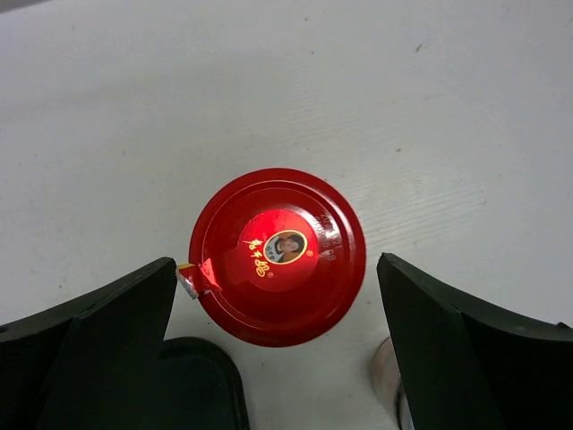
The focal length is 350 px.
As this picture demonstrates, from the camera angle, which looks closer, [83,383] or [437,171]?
[83,383]

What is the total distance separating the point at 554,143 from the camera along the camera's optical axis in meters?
0.270

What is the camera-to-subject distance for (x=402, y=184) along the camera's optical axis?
0.269 m

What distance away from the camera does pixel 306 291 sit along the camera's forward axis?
127 mm

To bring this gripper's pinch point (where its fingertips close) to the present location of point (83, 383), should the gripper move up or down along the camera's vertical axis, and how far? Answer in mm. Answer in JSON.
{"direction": "down", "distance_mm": 19}

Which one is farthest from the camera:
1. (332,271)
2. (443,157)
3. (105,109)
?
(105,109)

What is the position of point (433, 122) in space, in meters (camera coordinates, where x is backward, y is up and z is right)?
(-0.278, 0.076, 0.116)

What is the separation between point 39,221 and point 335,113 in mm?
252

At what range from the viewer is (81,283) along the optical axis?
0.880ft

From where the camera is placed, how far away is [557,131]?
0.272m

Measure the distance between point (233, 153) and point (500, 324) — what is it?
0.236 metres

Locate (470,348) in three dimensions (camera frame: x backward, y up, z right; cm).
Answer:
(-7.5, -2.8, 3.9)

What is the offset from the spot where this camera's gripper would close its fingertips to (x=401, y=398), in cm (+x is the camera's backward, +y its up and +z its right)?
(-2.4, -7.0, 6.1)

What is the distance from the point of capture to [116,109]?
293 mm

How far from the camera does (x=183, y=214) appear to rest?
0.274 m

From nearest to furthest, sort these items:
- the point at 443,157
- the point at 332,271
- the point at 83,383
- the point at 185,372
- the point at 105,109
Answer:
the point at 83,383
the point at 332,271
the point at 185,372
the point at 443,157
the point at 105,109

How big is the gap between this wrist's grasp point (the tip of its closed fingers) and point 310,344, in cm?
12.7

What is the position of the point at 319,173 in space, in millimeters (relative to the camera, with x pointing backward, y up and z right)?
(-274, 35, 24)

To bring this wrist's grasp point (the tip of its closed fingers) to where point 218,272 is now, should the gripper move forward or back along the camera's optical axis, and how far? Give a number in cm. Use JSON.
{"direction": "back", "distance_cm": 1.9}

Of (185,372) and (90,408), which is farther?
(185,372)

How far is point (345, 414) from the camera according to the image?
9.54 inches

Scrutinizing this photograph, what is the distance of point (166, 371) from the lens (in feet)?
0.827

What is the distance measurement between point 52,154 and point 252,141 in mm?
167

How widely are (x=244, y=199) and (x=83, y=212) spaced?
205mm

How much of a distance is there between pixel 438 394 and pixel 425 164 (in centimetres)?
21.1

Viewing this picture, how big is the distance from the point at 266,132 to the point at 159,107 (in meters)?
0.093

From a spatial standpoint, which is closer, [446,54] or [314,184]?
[314,184]
